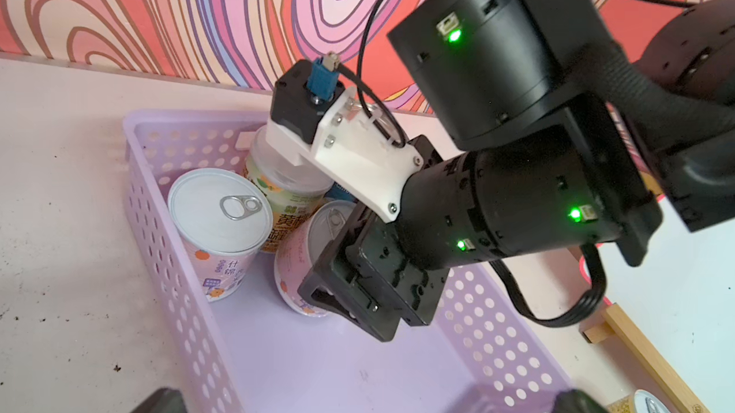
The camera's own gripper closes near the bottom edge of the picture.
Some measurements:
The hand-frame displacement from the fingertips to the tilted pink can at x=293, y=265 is 6 centimeters left, 10 centimeters down and 18 centimeters forward.
